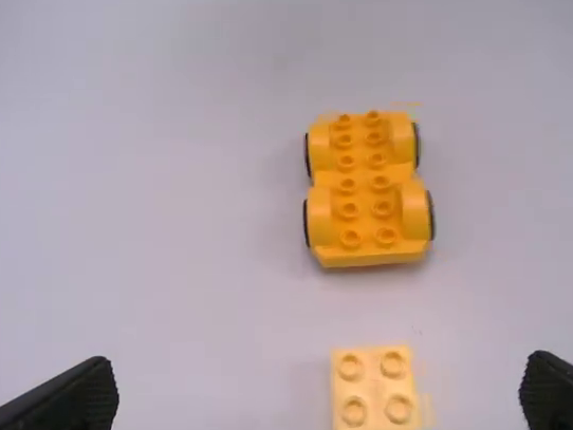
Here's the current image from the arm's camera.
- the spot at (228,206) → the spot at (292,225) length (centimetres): 4
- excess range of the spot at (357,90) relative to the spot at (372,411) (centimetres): 14
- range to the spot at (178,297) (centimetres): 22
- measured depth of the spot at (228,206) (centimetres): 25
